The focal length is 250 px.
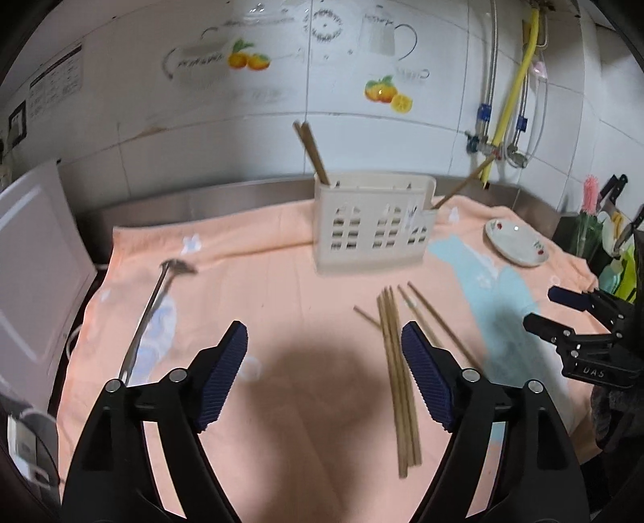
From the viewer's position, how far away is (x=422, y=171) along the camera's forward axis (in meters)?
0.475

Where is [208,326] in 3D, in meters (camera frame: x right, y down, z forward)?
(-0.147, 0.084, 0.283)

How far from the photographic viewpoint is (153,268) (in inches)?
13.72

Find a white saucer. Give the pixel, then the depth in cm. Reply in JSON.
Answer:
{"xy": [517, 241], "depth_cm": 48.9}

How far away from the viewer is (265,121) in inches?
13.55

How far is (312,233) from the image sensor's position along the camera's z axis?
0.426 metres

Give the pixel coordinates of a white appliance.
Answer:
[34, 277]

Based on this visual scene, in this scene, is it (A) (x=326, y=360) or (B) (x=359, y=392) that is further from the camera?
(A) (x=326, y=360)

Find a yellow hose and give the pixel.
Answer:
(513, 93)

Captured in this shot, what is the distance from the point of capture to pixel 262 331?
0.949 feet

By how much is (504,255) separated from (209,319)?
1.867 feet

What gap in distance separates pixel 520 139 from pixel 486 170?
17.8 cm

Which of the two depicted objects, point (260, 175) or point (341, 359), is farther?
point (260, 175)

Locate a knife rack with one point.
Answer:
(612, 225)

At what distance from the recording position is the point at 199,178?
1.209ft

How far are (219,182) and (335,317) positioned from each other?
291mm

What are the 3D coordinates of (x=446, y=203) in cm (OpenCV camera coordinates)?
(27.3, -12.6, 49.8)

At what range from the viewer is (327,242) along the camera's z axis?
0.348 m

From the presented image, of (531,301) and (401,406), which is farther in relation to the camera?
(531,301)

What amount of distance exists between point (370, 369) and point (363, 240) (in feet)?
0.586

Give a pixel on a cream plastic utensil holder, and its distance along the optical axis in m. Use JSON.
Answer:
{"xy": [372, 223], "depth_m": 0.335}

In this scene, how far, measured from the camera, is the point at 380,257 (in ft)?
1.240

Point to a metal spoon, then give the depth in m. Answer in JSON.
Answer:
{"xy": [150, 311], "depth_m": 0.281}
